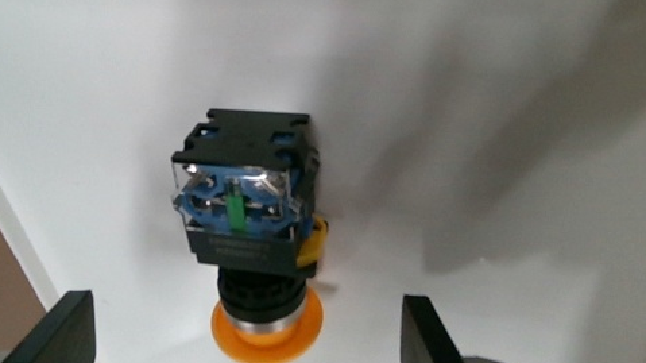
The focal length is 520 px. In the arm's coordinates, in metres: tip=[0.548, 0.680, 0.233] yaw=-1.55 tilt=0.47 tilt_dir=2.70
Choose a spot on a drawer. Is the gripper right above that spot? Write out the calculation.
Drawer: pixel (54, 46)
Spot straight below the gripper: (263, 271)
Offset right in the picture: about -0.080 m
Offset up in the picture: about 0.065 m
Picture right, in the arm's axes = (cos(yaw), sin(yaw)) = (cos(-1.55), sin(-1.55)) = (0.021, -1.000)
Picture up, in the arm's axes = (-sin(yaw), cos(yaw)) = (1.000, 0.021)
Move = offset right * picture right + offset up * picture up = -0.080 * (0.021, -1.000) + 0.065 * (1.000, 0.021) = (0.063, 0.081) m
Target = tip + move = (0.548, 0.680) + (0.063, 0.081) = (0.611, 0.761) m
Distance to move = sqrt(0.063^2 + 0.081^2) = 0.103 m
Lined up (within 0.02 m)? 0.103 >= 0.02, so no
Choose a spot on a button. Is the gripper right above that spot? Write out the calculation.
Button: pixel (251, 223)
Spot straight below the gripper: (263, 271)
Offset right in the picture: about -0.004 m
Offset up in the picture: about 0.021 m
Picture right, in the arm's axes = (cos(yaw), sin(yaw)) = (cos(-1.55), sin(-1.55)) = (0.021, -1.000)
Picture up, in the arm's axes = (-sin(yaw), cos(yaw)) = (1.000, 0.021)
Move = offset right * picture right + offset up * picture up = -0.004 * (0.021, -1.000) + 0.021 * (1.000, 0.021) = (0.021, 0.004) m
Target = tip + move = (0.548, 0.680) + (0.021, 0.004) = (0.569, 0.684) m
Distance to move = sqrt(0.021^2 + 0.004^2) = 0.021 m
Lined up (within 0.02 m)? 0.021 >= 0.02, so no
